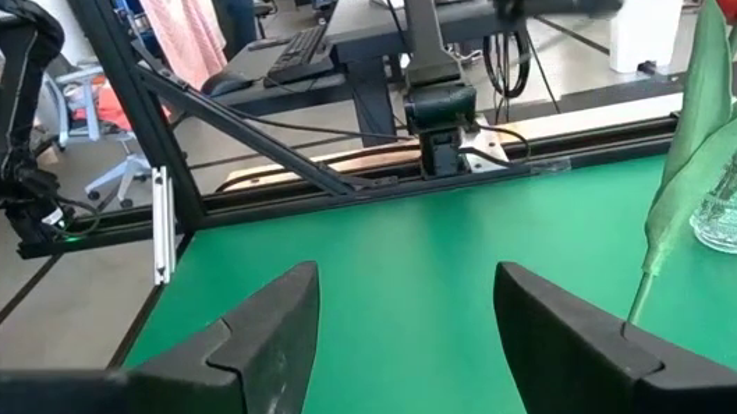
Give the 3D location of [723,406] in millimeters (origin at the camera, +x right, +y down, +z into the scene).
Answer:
(36, 20, 46)

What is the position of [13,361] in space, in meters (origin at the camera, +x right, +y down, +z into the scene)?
(-1.340, 0.583, 1.682)

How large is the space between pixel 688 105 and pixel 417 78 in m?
0.398

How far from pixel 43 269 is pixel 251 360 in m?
2.528

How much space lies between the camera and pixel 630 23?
113.68 inches

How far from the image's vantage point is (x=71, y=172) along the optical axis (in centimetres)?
328.7

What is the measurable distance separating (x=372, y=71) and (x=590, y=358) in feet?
3.020

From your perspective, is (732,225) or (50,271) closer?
(732,225)

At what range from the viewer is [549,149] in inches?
24.63

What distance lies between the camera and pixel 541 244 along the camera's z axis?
47.9 cm

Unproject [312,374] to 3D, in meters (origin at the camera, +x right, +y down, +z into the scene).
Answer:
(-0.049, 0.146, 0.395)

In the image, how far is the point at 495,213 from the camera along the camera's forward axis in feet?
1.780

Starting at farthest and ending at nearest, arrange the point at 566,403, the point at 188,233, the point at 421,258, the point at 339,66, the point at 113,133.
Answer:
the point at 113,133 → the point at 339,66 → the point at 188,233 → the point at 421,258 → the point at 566,403

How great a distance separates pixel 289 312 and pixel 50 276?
258.5cm

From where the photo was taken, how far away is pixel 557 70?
10.741ft

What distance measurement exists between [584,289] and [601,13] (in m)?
0.243

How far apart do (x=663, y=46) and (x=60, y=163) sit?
4421 millimetres

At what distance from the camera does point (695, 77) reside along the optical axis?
0.167m

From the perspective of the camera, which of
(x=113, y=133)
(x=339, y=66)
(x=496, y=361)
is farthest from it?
(x=113, y=133)

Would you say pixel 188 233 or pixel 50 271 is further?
pixel 50 271

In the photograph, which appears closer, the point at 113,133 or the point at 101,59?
the point at 101,59

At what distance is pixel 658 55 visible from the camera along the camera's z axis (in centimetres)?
297.7

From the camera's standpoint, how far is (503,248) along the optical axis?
48.6 centimetres
